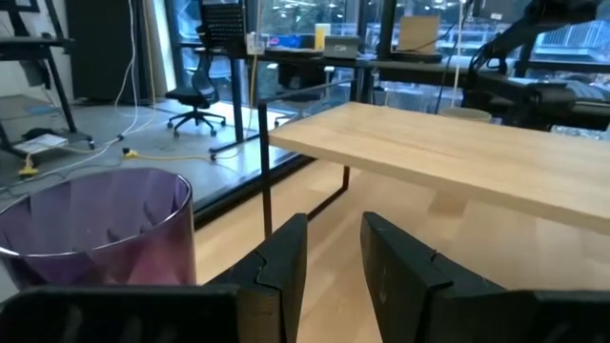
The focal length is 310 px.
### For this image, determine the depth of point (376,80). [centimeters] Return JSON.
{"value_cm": 123.7}

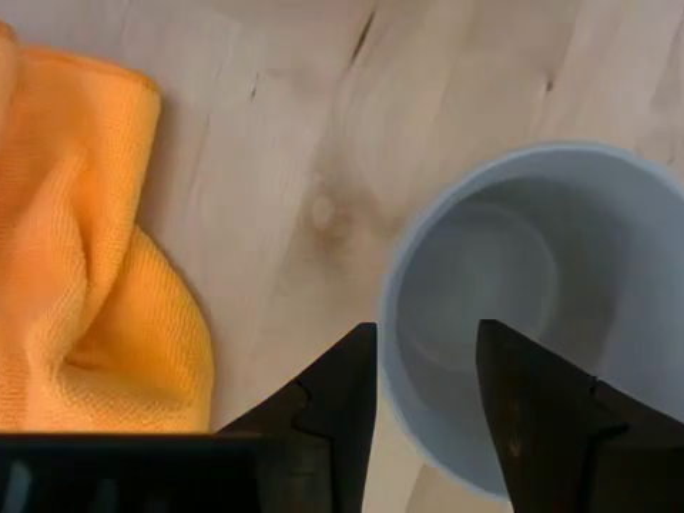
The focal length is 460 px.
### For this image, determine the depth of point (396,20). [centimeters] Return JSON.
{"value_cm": 19.7}

